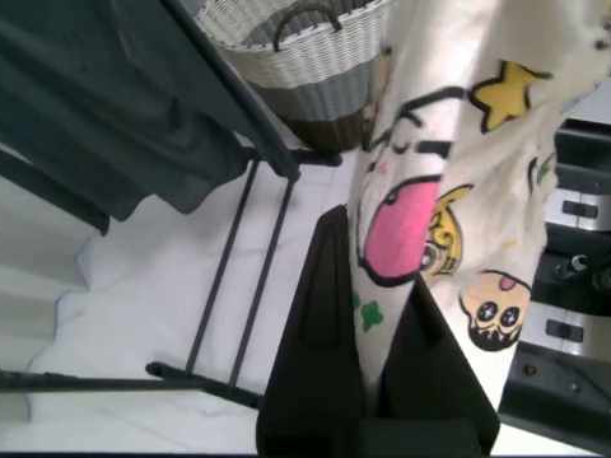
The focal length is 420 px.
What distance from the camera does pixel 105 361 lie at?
127.1 cm

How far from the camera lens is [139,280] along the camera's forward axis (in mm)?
1340

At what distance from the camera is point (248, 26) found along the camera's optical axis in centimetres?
115.2

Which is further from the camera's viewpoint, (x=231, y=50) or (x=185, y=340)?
(x=185, y=340)

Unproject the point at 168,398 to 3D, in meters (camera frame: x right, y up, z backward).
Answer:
(-0.382, -0.477, -1.162)

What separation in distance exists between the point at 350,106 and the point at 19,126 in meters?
0.734

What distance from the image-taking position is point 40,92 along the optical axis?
0.628 m

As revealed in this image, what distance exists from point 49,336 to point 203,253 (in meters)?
0.570

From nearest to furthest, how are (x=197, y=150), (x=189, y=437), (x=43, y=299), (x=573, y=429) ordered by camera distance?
(x=573, y=429) → (x=197, y=150) → (x=189, y=437) → (x=43, y=299)

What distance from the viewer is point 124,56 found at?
61.6cm

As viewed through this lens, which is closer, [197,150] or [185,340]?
[197,150]

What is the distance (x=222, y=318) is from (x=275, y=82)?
670mm

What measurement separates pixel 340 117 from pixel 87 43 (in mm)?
672

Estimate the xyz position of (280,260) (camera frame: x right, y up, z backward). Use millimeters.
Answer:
(-71, -92, -1217)

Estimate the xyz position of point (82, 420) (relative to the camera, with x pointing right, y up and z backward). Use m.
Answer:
(-0.656, -0.564, -1.219)

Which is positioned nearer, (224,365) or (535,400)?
(535,400)

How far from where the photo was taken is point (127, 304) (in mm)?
1320

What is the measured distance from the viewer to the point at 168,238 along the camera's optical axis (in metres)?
1.363

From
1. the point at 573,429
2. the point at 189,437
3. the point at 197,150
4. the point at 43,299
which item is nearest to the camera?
the point at 573,429

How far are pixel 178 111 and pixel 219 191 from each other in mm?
633

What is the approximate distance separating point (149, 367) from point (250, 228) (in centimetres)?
49.4

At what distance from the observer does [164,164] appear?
0.857 metres

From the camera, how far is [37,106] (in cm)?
64.3
